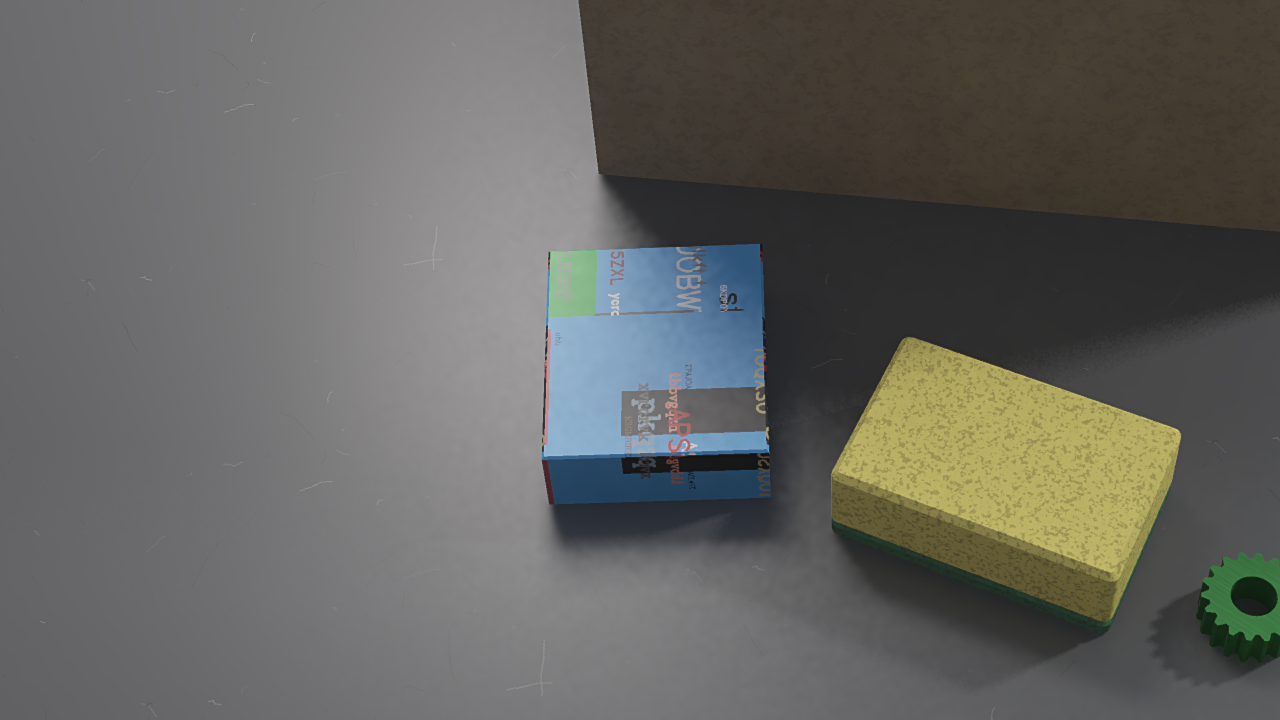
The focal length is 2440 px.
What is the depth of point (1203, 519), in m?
0.772
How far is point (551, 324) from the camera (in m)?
0.800
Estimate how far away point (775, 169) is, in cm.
85.6
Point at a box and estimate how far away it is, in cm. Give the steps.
Pixel: (655, 375)
Edge pixels: (544, 378), (766, 370)
Apparent size = √((766 - 544)² + (378 - 370)²) = 222 px
Physical size ≈ 7.2 cm
Distance from the camera = focal length × physical size / apparent size = 2440 × 7.2 / 222 = 79.1 cm
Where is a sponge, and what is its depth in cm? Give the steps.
Pixel: (1004, 483)
Edge pixels: (857, 425), (1150, 535)
Apparent size = √((1150 - 857)² + (535 - 425)²) = 313 px
Physical size ≈ 9.5 cm
Distance from the camera = focal length × physical size / apparent size = 2440 × 9.5 / 313 = 74.1 cm
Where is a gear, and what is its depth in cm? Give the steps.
Pixel: (1233, 621)
Edge pixels: (1238, 555), (1238, 655)
Apparent size = 655 - 555 = 100 px
Physical size ≈ 3.1 cm
Distance from the camera = focal length × physical size / apparent size = 2440 × 3.1 / 100 = 75.6 cm
